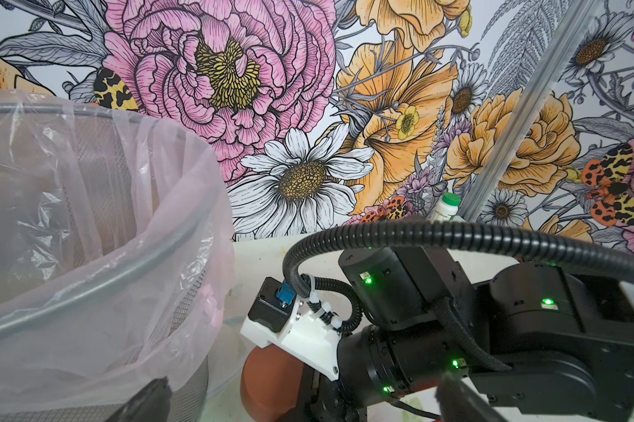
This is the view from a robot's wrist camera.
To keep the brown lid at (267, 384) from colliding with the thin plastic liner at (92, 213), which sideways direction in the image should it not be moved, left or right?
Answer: Left
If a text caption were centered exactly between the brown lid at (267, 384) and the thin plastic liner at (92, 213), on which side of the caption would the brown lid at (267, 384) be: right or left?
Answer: Right
